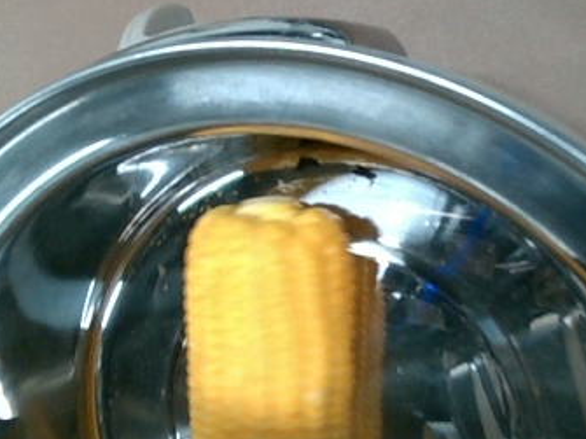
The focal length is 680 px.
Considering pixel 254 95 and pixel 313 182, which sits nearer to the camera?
pixel 254 95

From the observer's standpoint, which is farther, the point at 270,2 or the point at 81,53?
the point at 81,53

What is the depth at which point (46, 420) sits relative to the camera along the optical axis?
218 mm

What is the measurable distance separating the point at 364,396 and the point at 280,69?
0.091 m

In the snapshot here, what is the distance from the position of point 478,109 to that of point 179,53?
2.48 inches

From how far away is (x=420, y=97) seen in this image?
130 millimetres

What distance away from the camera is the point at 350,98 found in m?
0.136

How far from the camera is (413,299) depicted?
0.712 ft

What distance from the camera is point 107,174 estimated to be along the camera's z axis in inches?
7.05

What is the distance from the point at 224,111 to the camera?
5.78 inches

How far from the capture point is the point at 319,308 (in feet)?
0.543

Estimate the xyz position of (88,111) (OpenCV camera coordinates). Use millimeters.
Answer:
(-47, -25, 155)

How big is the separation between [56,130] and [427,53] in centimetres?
15.3

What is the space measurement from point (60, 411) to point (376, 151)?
145mm

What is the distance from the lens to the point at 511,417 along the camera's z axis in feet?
0.702

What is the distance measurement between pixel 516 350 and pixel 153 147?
124 millimetres

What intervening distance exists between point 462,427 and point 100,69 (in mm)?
157

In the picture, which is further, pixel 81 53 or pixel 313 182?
pixel 81 53

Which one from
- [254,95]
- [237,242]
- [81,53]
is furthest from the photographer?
[81,53]

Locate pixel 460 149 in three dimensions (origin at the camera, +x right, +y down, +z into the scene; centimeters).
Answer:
(3.2, -1.4, 13.0)

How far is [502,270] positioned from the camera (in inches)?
7.79

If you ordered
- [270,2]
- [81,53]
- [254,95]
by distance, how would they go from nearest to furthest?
1. [254,95]
2. [270,2]
3. [81,53]

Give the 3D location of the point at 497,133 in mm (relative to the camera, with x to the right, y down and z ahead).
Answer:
(38, -16, 126)
